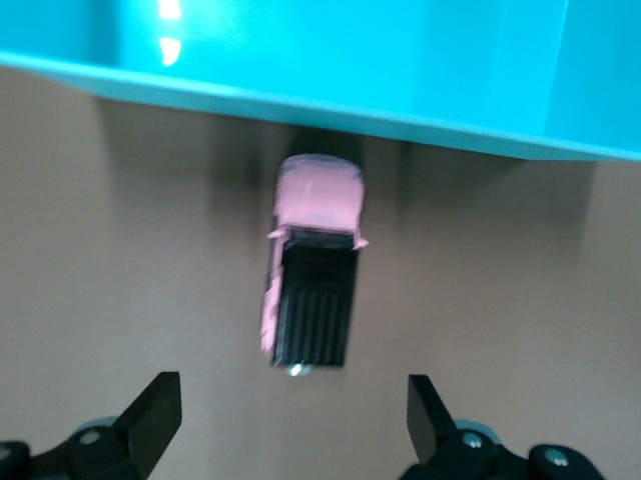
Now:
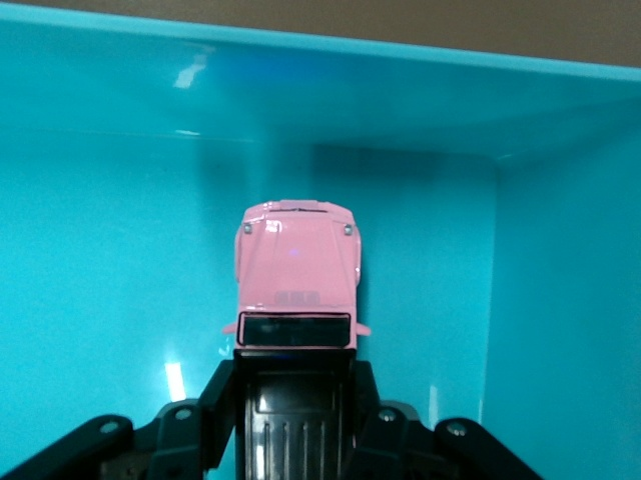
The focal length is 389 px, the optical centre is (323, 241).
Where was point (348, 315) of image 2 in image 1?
moved
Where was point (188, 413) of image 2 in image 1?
on the gripper
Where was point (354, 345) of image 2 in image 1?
moved
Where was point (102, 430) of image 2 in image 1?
on the gripper
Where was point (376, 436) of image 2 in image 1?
on the gripper
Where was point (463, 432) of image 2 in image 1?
on the gripper
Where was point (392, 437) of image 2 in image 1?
on the gripper
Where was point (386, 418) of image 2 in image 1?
on the gripper
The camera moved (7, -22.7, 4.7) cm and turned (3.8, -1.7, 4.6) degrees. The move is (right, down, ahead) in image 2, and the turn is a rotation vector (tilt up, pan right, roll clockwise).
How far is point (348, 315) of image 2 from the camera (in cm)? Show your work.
In image 1: it moved, so can't triangulate
Depth by eye ~ 15.8 cm
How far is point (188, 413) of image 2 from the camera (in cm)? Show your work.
In image 1: it moves with the camera, so can't triangulate
Depth by eye ~ 11.6 cm
